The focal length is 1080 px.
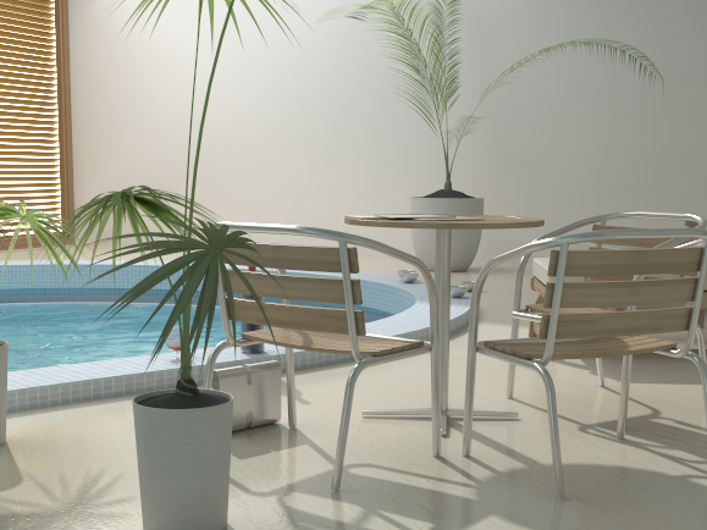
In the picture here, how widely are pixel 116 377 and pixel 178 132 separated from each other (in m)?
7.89

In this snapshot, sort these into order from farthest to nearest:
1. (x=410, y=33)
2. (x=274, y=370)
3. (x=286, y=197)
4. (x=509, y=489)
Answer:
(x=286, y=197) > (x=410, y=33) > (x=274, y=370) > (x=509, y=489)

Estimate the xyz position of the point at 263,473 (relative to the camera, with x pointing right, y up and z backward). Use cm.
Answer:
(-27, -61, -316)

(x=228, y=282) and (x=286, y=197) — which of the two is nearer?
(x=228, y=282)

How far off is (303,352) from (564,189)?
582 cm

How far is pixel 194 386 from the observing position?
8.69 feet

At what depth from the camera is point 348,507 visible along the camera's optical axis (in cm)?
284

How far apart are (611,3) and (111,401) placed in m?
7.14

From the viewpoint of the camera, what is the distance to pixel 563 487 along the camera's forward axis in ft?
9.62

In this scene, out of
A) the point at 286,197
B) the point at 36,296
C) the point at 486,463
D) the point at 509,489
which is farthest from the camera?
the point at 286,197

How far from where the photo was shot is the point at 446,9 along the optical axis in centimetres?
1047

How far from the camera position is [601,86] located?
9910 mm

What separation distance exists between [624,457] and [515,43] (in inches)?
290

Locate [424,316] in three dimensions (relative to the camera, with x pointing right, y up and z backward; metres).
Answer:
(0.39, -0.29, -6.00)

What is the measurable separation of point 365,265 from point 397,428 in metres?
6.37

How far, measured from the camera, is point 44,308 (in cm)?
884

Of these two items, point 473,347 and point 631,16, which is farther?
point 631,16

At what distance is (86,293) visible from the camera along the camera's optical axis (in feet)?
30.4

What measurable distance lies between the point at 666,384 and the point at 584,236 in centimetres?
188

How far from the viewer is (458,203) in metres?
9.33

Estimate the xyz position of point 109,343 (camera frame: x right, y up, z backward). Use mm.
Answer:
(-1600, -517, -7084)

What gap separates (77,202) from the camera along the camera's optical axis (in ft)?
40.9
